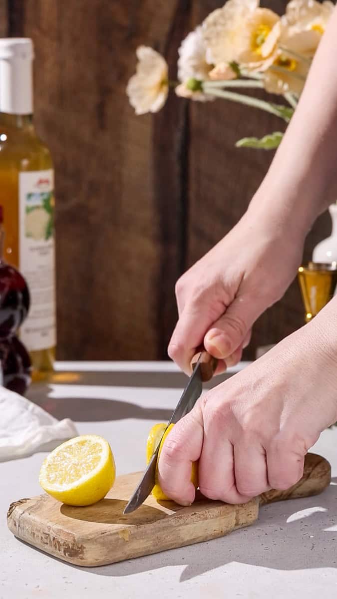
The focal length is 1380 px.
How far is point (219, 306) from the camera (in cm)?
111.0
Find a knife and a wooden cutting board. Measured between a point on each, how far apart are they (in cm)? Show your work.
Knife: at (181, 408), depth ≈ 102.5 cm
Wooden cutting board: at (142, 525), depth ≈ 90.6 cm
Offset across the image ≈ 7.3 cm
Depth offset = 102.5 - 90.6 = 11.9 cm
Straight-line distance = √(offset across the image² + depth offset²) = √(7.3² + 11.9²) = 14.0 cm
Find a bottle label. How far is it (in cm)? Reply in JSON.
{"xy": [38, 257], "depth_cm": 130.6}
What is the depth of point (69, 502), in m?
0.930
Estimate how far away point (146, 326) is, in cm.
163.9
